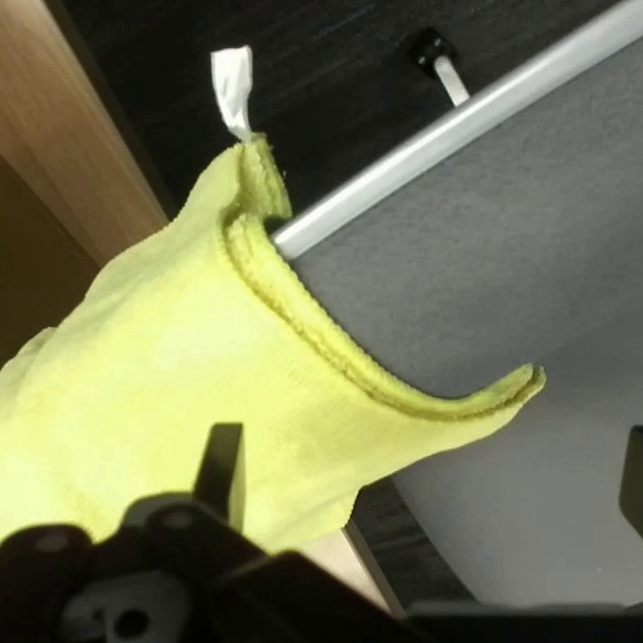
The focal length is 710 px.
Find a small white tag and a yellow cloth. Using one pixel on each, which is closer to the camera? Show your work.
Small white tag: pixel (228, 61), depth ≈ 26.9 cm
Yellow cloth: pixel (198, 341), depth ≈ 18.3 cm
Compare the depths: 18.3 < 26.9
Answer: yellow cloth
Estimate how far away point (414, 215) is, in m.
0.168
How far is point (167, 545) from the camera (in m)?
0.108
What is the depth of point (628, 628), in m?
0.093
